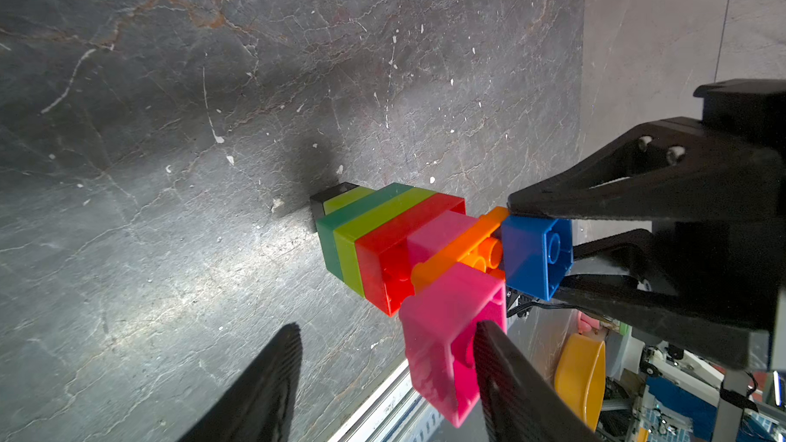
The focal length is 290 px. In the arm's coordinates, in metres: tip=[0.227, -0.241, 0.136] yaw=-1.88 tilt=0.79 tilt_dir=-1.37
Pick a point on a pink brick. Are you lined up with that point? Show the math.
Pink brick: pixel (449, 347)
Going straight down, the gripper lands at: (387, 343)
Error right in the image ≈ 0.005 m
Error up in the image ≈ 0.007 m
Image right, in the arm's axes = (cos(yaw), sin(yaw)) = (cos(-1.88), sin(-1.88)) = (-0.304, -0.953)
Image up, in the arm's axes = (-sin(yaw), cos(yaw)) = (0.953, -0.304)
Move = error right × image right + error up × image up = 0.005 × (-0.304, -0.953) + 0.007 × (0.953, -0.304) = (0.005, -0.007) m
Goal = tip + move = (0.227, -0.241) + (0.005, -0.007) = (0.232, -0.248) m
Distance to move = √(0.005² + (-0.007)²) = 0.009 m
Lined up (within 0.02 m)? 0.009 < 0.02, so yes
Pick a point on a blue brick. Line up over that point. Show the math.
Blue brick: pixel (534, 257)
Going straight down, the gripper lands at: (387, 343)
Error right in the image ≈ 0.065 m
Error up in the image ≈ 0.017 m
Image right, in the arm's axes = (cos(yaw), sin(yaw)) = (cos(-1.88), sin(-1.88)) = (-0.304, -0.953)
Image up, in the arm's axes = (-sin(yaw), cos(yaw)) = (0.953, -0.304)
Move = error right × image right + error up × image up = 0.065 × (-0.304, -0.953) + 0.017 × (0.953, -0.304) = (-0.004, -0.067) m
Goal = tip + move = (0.227, -0.241) + (-0.004, -0.067) = (0.223, -0.308) m
Distance to move = √((-0.004)² + (-0.067)²) = 0.067 m
Already lined up (within 0.02 m)? 0.067 ≥ 0.02, so no
